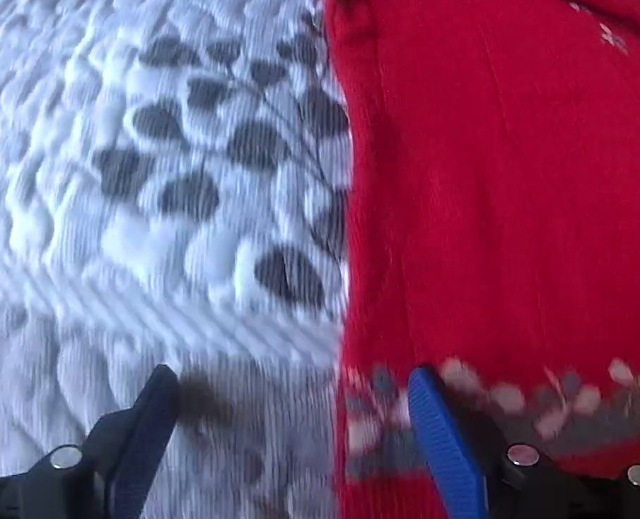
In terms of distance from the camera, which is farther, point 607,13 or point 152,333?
point 607,13

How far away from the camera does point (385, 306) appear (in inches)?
5.48

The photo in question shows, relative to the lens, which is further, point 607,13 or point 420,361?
point 607,13

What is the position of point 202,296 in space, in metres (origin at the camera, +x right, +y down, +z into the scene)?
(-0.037, 0.012, 0.136)

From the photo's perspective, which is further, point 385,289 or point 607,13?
point 607,13

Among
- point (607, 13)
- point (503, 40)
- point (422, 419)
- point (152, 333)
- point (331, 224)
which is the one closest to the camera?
point (422, 419)

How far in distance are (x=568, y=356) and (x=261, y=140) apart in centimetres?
14.1

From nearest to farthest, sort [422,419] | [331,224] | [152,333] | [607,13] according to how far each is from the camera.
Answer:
[422,419]
[152,333]
[331,224]
[607,13]

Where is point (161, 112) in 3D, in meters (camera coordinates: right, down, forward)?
(-0.061, -0.057, 0.155)

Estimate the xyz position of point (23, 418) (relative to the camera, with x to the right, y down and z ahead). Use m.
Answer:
(-0.096, 0.053, 0.113)

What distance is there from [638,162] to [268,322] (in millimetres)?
203

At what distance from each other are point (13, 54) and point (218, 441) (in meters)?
0.196

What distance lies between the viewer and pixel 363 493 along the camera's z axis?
120 mm

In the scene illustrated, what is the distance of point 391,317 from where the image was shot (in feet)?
0.454

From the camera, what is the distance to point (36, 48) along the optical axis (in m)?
0.158

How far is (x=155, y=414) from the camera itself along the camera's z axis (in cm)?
9.9

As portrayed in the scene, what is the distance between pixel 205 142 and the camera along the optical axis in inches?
6.07

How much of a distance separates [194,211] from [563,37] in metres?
0.232

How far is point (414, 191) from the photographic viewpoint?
15.5 centimetres

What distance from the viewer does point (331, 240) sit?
15.0 cm

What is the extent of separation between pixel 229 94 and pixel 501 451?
0.153 meters

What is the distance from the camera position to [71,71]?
15.6cm

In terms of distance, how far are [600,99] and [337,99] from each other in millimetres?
151
